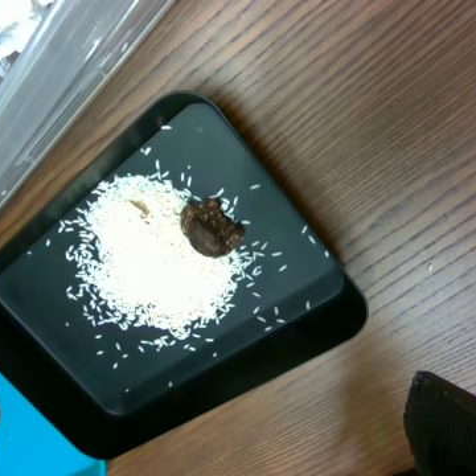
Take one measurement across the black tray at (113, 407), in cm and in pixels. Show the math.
Real size ≈ 19.8 cm
Edge pixels: (62, 192), (244, 391)
Size in the image = √((244 - 62)² + (391 - 192)²) = 270 px
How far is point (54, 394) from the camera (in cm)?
36.8
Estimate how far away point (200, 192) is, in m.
0.29
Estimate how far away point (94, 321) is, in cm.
35.4
